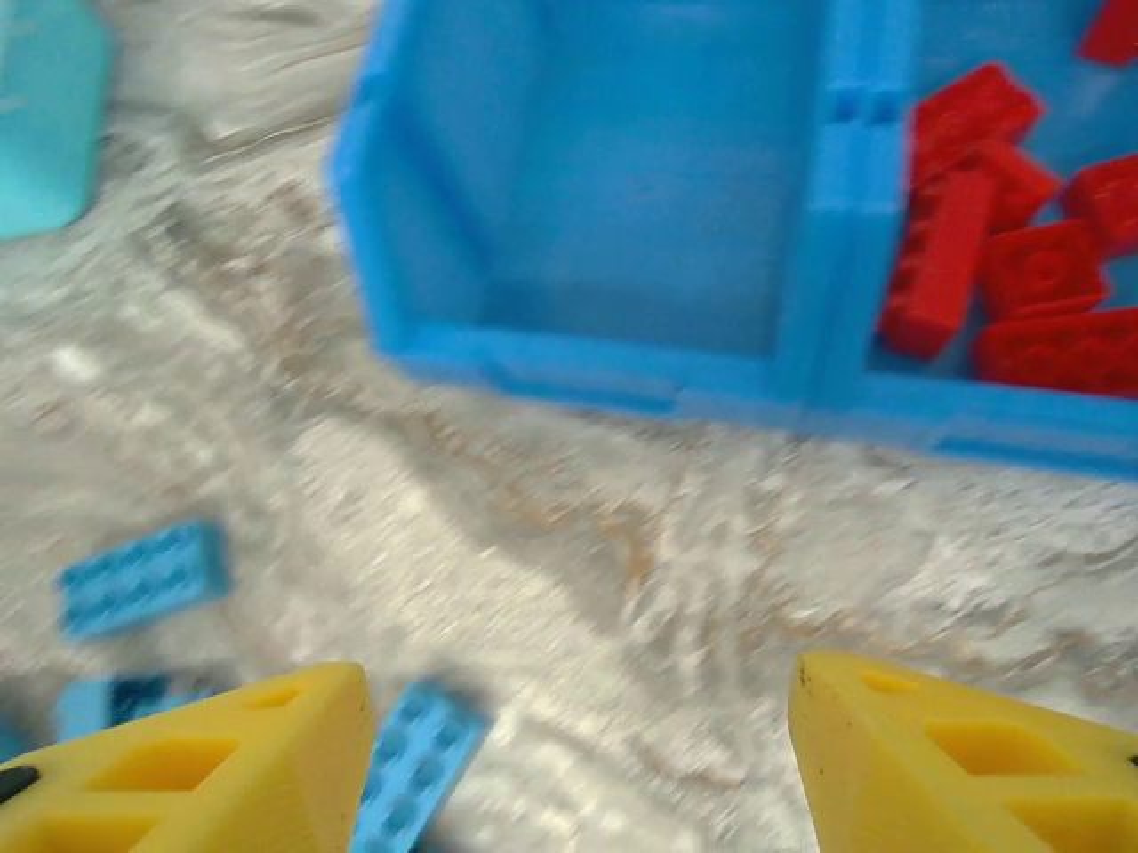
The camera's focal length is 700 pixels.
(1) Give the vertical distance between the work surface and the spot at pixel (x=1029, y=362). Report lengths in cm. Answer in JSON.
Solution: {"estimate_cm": 1.6}
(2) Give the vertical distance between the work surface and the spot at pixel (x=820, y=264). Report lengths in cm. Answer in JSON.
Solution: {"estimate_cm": 9.8}
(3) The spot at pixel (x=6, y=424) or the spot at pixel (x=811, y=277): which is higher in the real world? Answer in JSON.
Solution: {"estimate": "spot at pixel (x=811, y=277)"}
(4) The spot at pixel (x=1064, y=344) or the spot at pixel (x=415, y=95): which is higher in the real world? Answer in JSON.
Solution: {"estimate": "spot at pixel (x=415, y=95)"}
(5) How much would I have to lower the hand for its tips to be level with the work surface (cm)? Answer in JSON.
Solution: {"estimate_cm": 17.4}
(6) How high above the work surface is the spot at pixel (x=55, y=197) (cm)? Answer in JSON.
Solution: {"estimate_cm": 1.9}
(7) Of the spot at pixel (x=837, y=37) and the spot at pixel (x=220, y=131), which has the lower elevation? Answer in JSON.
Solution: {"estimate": "spot at pixel (x=220, y=131)"}
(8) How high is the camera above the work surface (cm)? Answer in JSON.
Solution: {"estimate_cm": 27.2}
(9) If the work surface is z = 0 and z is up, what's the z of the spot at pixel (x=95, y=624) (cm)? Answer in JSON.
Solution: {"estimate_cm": 1.8}
